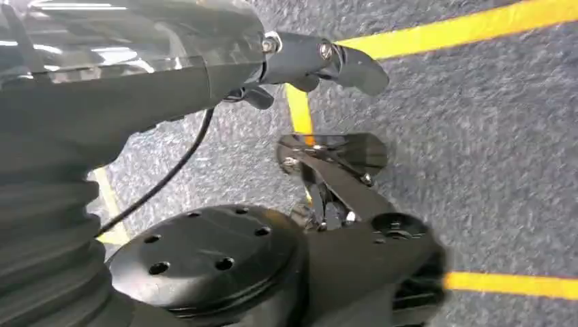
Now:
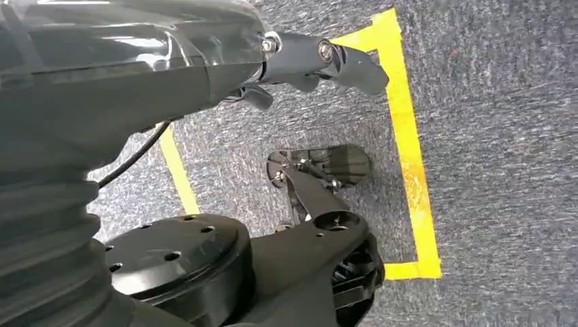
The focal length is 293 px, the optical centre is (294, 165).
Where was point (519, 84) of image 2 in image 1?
out of view
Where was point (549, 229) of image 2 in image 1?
out of view
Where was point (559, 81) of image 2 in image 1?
out of view
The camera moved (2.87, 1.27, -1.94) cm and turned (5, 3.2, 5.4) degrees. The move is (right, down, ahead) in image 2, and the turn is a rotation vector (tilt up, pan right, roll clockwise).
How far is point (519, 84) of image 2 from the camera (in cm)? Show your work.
Match in image 1: out of view, so can't triangulate
Estimated depth ~ 27.0 cm
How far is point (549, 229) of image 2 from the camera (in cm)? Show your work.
Match in image 1: out of view, so can't triangulate
Estimated depth ~ 29.2 cm
